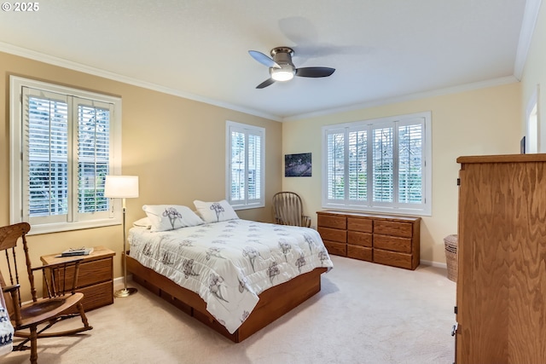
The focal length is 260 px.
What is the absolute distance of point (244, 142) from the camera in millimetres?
4953

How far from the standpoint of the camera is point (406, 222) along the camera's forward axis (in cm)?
383

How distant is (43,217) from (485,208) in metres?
3.71

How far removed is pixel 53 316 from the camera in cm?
187

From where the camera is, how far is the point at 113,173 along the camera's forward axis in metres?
3.29

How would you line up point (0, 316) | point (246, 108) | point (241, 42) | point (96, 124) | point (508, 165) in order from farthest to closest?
point (246, 108)
point (96, 124)
point (241, 42)
point (0, 316)
point (508, 165)

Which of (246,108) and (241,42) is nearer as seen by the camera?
(241,42)

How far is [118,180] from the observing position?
294 cm

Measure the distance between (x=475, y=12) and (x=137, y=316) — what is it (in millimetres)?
3948

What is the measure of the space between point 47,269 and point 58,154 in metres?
1.20

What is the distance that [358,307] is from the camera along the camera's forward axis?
272 cm

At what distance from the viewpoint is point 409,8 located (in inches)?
79.1

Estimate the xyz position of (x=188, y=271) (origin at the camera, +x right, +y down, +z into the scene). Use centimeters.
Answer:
(-75, 80, 237)

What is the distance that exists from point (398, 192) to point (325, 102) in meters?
1.94

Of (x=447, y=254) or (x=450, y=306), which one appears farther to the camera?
(x=447, y=254)

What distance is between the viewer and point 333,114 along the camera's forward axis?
5035 mm

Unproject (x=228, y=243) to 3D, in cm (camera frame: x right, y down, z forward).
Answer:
(-44, 60, 260)

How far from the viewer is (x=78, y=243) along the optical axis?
9.94 feet

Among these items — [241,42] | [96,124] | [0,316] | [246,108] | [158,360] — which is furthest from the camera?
[246,108]

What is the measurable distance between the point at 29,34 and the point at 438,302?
4.77 m

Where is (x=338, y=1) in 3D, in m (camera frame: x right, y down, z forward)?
(0.48, -1.32, 1.92)

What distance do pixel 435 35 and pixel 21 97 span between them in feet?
13.3
